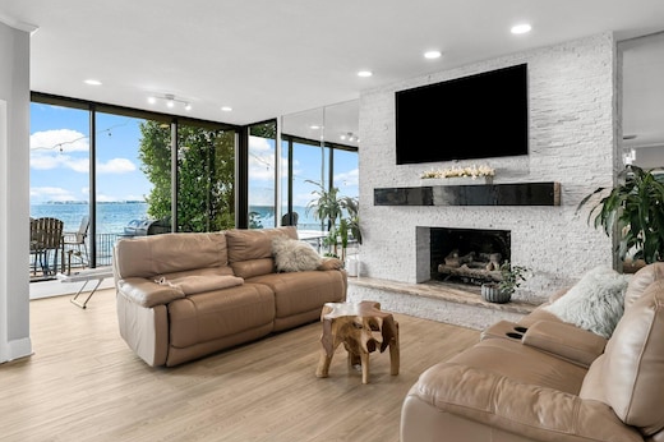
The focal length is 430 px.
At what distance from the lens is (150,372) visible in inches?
128

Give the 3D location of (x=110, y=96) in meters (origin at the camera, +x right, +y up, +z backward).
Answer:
(-2.94, 1.67, -5.86)

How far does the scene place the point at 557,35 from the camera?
353 cm

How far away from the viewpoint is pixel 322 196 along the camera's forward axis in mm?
6132

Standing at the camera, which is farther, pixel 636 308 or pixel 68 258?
pixel 68 258

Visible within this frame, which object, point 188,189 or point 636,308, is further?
point 188,189

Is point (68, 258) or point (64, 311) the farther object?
point (68, 258)

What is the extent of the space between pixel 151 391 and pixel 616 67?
173 inches

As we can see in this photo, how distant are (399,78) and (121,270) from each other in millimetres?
3487

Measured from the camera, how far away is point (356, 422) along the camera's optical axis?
8.05 feet

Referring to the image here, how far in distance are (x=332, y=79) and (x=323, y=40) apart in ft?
3.95

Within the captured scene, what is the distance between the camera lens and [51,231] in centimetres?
601

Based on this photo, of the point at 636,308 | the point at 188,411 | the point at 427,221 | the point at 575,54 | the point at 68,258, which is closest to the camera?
the point at 636,308

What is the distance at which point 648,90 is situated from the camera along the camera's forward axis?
11.9ft

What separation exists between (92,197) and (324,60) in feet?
13.1

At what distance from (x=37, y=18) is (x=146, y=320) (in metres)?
2.49

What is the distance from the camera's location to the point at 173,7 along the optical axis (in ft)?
10.5

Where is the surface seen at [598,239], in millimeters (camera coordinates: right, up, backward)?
(2313, -160, -3595)

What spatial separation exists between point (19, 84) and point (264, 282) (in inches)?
101

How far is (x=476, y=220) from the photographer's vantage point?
4.44 metres

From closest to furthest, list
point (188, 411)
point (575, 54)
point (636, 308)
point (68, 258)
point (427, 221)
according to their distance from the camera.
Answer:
point (636, 308)
point (188, 411)
point (575, 54)
point (427, 221)
point (68, 258)

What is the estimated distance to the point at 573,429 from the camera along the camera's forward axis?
1277mm

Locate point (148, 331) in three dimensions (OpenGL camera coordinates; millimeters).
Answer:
(-1334, -805, -3261)
